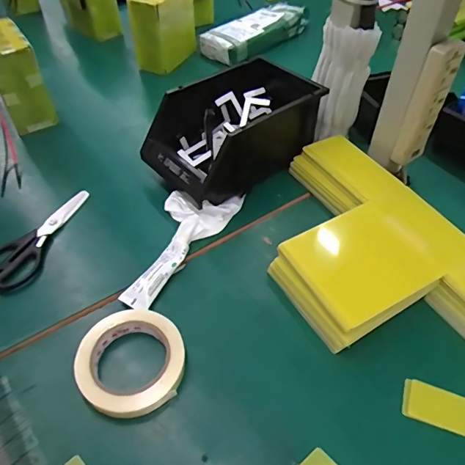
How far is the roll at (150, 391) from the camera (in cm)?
45.7
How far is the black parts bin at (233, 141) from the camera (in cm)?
67.0
